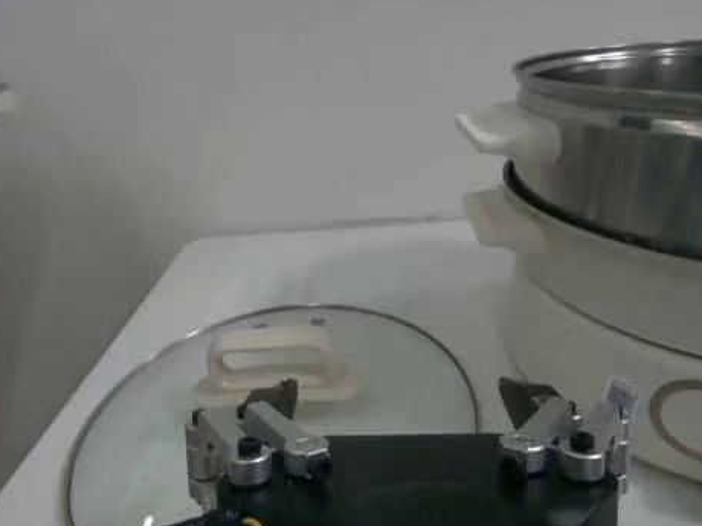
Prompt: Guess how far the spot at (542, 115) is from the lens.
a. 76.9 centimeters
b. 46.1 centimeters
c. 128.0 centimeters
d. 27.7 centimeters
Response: d

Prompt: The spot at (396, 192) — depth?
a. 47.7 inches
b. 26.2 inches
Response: b

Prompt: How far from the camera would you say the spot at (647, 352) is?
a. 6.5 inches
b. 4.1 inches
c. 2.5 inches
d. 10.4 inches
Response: d

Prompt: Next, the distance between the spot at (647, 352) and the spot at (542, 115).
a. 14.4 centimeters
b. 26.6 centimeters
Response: a

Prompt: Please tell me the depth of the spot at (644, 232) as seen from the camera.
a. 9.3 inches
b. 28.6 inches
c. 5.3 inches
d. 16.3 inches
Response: a

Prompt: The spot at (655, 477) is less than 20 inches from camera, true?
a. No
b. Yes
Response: b

